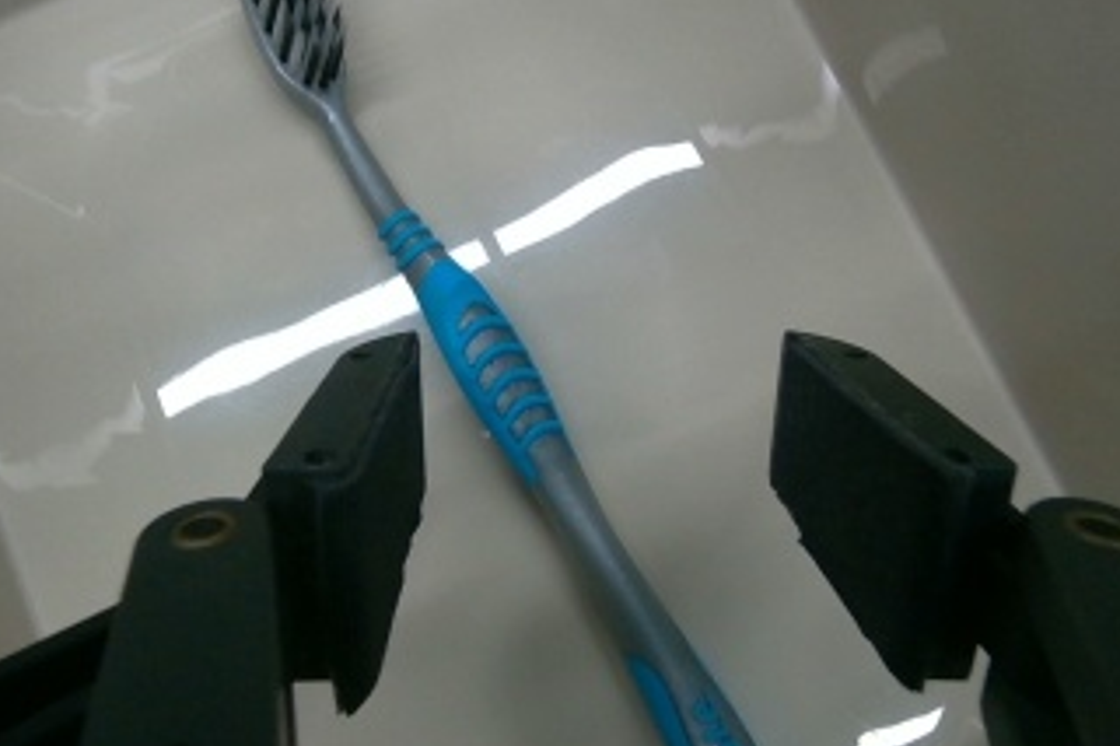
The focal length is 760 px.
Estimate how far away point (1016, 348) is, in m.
0.13
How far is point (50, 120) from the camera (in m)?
0.15
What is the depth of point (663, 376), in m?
0.14
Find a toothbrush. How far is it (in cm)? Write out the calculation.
Pixel: (295, 15)
Endpoints: (449, 366), (513, 330)
Apparent size = √((513 - 449)² + (366 - 330)²) = 73 px
Physical size ≈ 1.3 cm
Depth = focal length × physical size / apparent size = 760 × 1.3 / 73 = 13.5 cm
